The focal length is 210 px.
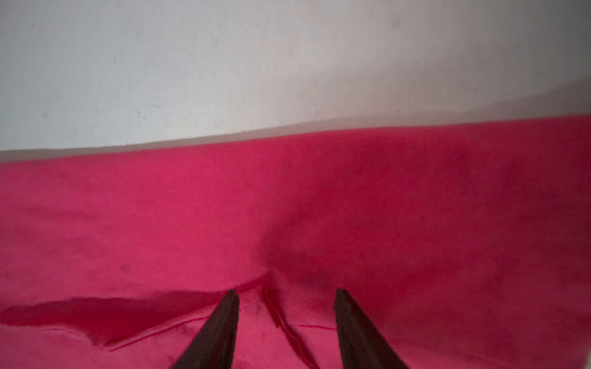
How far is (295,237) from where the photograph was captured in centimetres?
11.3

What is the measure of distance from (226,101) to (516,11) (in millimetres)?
138

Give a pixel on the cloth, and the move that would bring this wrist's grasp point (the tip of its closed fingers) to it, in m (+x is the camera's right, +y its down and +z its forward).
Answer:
[287,197], offset (0.002, -0.043, 0.016)

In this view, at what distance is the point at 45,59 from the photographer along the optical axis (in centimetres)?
15.3

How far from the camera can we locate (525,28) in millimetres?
87

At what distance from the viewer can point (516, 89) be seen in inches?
3.51

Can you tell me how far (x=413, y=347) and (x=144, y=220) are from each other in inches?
6.53

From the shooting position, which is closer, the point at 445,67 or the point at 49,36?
the point at 445,67

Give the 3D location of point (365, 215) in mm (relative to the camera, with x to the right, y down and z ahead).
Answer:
(40, 15, 104)

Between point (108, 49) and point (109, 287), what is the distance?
15.3cm

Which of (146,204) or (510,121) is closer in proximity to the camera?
(510,121)

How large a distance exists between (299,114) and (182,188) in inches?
3.20

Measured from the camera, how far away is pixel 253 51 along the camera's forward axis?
0.115m

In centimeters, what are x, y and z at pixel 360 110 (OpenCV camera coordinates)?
(3.8, -3.4, 10.4)

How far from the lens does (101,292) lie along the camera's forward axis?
0.478 feet

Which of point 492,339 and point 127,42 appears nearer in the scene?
point 492,339

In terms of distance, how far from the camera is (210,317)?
0.249ft

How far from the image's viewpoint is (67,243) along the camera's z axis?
0.153 meters
